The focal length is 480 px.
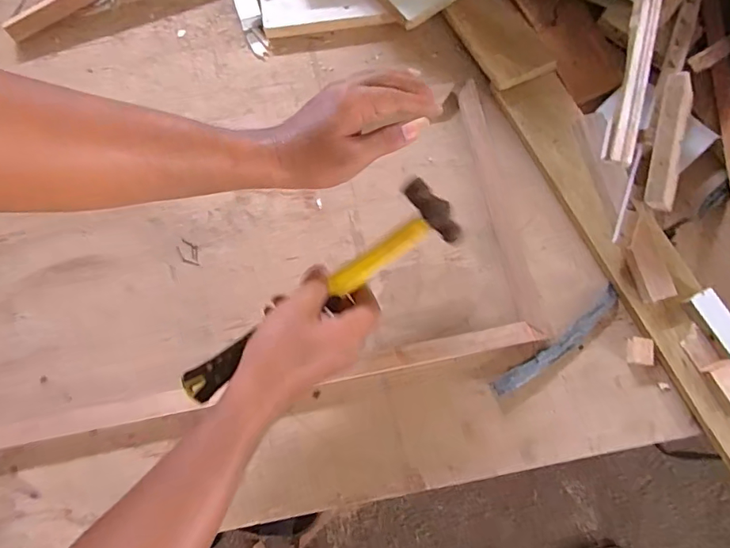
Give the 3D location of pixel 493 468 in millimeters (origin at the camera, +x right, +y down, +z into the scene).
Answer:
(129, 196, 486)

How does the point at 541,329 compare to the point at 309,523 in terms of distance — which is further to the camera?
the point at 309,523

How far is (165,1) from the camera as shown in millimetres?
649

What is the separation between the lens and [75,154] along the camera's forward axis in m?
0.329

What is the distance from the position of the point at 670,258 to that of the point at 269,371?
1.454 feet

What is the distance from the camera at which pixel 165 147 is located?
0.355 meters

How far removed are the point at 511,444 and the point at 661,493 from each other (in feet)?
3.343

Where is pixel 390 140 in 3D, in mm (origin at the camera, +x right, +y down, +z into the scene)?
(21, -110, 398)

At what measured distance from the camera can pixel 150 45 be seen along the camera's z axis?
62.7 centimetres

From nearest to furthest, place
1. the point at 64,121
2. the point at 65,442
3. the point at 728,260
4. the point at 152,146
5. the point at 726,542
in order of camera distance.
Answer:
1. the point at 64,121
2. the point at 152,146
3. the point at 65,442
4. the point at 728,260
5. the point at 726,542

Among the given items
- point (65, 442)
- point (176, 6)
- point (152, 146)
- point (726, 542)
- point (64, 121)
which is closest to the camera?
point (64, 121)

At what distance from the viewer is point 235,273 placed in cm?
54.4

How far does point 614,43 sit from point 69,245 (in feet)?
2.262

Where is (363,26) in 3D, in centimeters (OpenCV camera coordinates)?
(-0.2, -31.8, 62.2)

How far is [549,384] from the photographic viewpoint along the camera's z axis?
1.670 feet

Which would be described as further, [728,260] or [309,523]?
[309,523]

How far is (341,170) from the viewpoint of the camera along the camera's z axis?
1.277 ft

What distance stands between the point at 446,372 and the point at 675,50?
1.487 feet

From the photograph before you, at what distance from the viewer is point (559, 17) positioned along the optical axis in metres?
0.591

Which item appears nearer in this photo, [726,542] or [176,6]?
[176,6]

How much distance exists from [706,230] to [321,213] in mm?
443

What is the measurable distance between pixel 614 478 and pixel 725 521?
10.69 inches

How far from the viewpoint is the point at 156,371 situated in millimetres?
509
